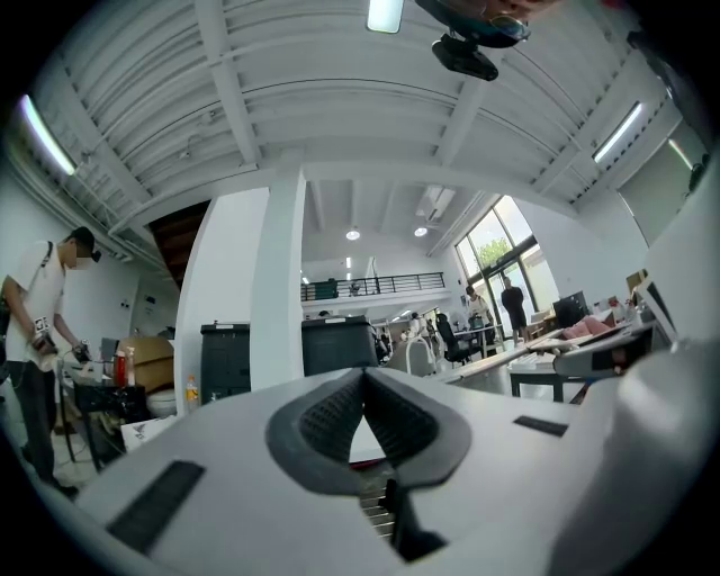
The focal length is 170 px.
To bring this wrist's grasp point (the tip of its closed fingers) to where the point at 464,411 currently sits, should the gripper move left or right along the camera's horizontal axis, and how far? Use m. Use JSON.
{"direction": "right", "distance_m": 0.034}

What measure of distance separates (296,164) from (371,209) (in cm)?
511.8

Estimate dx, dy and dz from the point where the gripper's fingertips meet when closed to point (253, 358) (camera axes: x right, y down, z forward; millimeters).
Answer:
(-519, 288, 585)

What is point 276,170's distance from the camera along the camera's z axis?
1255 millimetres

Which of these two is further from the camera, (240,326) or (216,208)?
(216,208)

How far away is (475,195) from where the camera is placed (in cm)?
419.7

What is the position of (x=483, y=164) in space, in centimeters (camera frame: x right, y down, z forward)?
(150.3, -150.7, 155.1)

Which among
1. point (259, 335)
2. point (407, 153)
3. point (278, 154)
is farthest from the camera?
point (407, 153)

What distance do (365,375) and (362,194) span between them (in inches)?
232.57

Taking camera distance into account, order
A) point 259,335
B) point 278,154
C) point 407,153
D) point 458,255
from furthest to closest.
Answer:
point 458,255, point 407,153, point 278,154, point 259,335

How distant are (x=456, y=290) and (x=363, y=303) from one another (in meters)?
3.944

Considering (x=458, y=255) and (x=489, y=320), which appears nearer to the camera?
(x=489, y=320)

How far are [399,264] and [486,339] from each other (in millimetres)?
5068

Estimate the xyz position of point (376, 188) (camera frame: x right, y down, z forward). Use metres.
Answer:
(0.482, -3.128, 4.933)

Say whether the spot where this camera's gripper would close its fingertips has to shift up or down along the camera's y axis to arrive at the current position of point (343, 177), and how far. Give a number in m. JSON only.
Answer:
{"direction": "up", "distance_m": 1.109}

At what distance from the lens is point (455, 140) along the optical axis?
44.33 inches

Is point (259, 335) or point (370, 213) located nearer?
point (259, 335)

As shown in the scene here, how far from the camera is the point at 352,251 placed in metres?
6.926

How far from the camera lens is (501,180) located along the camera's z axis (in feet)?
5.031

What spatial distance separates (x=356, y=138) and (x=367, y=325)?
5.603 ft

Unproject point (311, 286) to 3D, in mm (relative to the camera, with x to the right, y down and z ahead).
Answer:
(-2055, -20, 6802)

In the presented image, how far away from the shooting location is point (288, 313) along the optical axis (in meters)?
0.788

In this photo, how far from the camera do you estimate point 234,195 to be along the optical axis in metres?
1.482

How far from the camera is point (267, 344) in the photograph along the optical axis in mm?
725

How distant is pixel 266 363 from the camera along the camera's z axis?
2.277 ft

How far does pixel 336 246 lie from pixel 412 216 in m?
3.243

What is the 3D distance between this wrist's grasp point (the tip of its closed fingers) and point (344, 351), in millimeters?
1005
